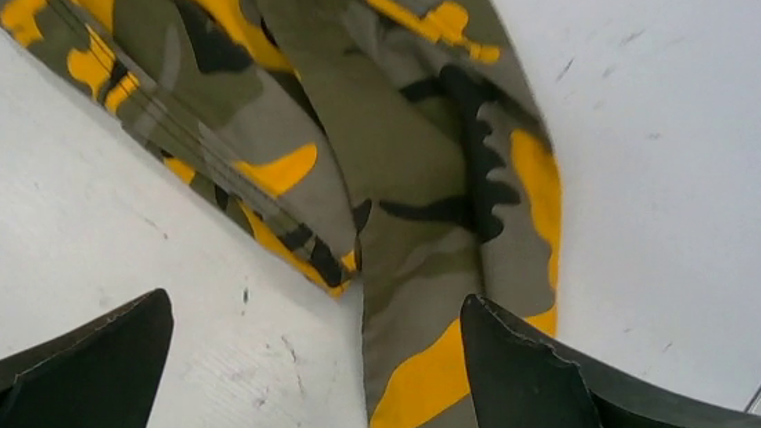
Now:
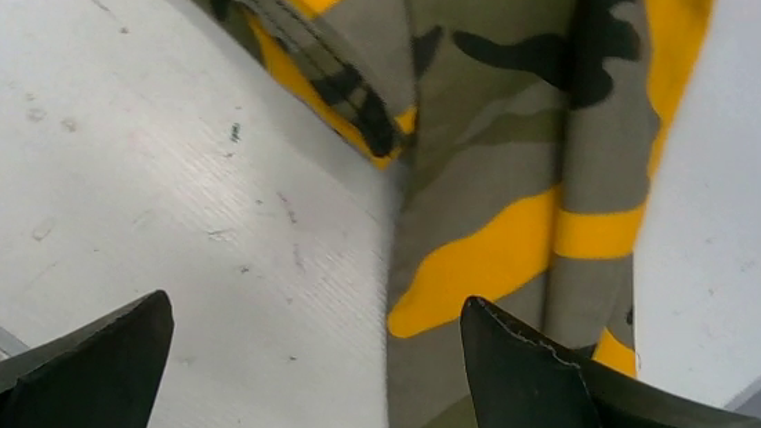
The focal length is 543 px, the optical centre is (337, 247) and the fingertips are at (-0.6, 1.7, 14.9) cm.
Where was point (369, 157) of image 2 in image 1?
[327, 289]
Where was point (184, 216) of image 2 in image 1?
[212, 364]
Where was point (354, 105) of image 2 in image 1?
[307, 249]
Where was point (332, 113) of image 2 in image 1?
[296, 259]
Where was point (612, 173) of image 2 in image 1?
[520, 285]
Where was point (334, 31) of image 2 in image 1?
[291, 204]
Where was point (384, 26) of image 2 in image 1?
[327, 200]
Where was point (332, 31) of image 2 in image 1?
[290, 204]
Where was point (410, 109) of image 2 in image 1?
[351, 251]
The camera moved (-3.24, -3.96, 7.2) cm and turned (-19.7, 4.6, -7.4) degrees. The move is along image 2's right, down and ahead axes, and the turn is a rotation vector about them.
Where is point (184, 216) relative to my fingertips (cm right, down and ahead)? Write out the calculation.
Match in image 1: (212, 364)
Lens distortion: small
With the camera's turn undone = (212, 364) rotated by (19.7, -4.6, 7.4) degrees = (164, 156)
Disparity in y = 156 - 216 = -60 px
Pixels from centre = 156 - 247 = -91 px
Depth = (focal length × move down - pixels from centre × move ahead) / disparity = (543 × (-3.96) - (-91) × 7.2) / (-60) = (-2150.28 - (-655.2)) / (-60) = -1495.08 / (-60) = 24.9 cm
Right of the camera = (x - centre x) × depth / focal length = (184 - 337) × 24.9 / 543 = -7.0 cm
Down from the camera = (y - centre y) × depth / focal length = (216 - 247) × 24.9 / 543 = -1.4 cm
Offset = (right, down, depth) - fingertips = (-7.0, -1.4, 24.9) - (-0.6, 1.7, 14.9) = (-6.4, -3.1, 10.0) cm
Is that point where the fingertips would close? no
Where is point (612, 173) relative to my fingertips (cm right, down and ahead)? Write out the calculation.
Match in image 1: (520, 285)
Lens distortion: small
With the camera's turn undone = (520, 285) rotated by (19.7, -4.6, 7.4) degrees = (483, 117)
Disparity in x = 483 - 612 = -129 px
Pixels from centre = 483 - 337 = 146 px
Depth = (focal length × move right - pixels from centre × move ahead) / disparity = (543 × (-3.24) - 146 × 7.2) / (-129) = (-1759.32 - 1051.2) / (-129) = -2810.52 / (-129) = 21.8 cm
Right of the camera ≈ 11.2 cm
Down from the camera ≈ -3.0 cm
Offset = (right, down, depth) - fingertips = (11.2, -3.0, 21.8) - (-0.6, 1.7, 14.9) = (11.8, -4.7, 6.9) cm
Is that point where the fingertips would close? no
